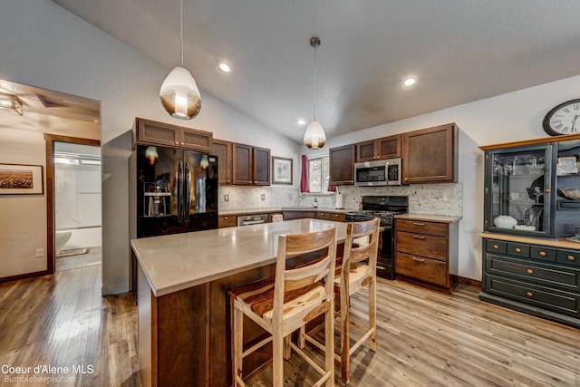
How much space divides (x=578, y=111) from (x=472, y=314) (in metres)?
2.49

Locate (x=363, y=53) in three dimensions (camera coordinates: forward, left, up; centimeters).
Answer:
(235, -81, 154)

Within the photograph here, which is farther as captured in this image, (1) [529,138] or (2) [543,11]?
(1) [529,138]

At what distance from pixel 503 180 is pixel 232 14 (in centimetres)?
363

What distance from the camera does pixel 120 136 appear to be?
9.73 feet

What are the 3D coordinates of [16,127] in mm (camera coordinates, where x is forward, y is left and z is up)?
(3113, 3961, 959)

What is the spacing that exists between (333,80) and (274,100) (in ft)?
3.69

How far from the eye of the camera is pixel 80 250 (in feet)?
15.5

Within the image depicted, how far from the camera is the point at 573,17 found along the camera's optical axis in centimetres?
173

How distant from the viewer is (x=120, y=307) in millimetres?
2506

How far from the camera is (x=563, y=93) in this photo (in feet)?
7.94

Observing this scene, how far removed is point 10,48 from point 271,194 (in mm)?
3987

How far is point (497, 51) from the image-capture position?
212cm

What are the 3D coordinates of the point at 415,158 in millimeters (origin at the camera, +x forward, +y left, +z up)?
(3203, -1872, 527)

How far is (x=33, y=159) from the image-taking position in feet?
10.6

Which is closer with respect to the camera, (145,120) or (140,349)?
(140,349)

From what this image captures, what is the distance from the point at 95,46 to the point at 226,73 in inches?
64.7

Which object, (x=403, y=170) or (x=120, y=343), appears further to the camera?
(x=403, y=170)

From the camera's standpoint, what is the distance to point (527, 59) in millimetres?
2191

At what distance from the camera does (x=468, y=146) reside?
9.93 feet

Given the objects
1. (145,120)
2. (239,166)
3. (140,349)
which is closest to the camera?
(140,349)

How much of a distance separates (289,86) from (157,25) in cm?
177

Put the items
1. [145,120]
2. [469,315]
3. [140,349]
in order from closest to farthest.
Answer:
[140,349] → [469,315] → [145,120]
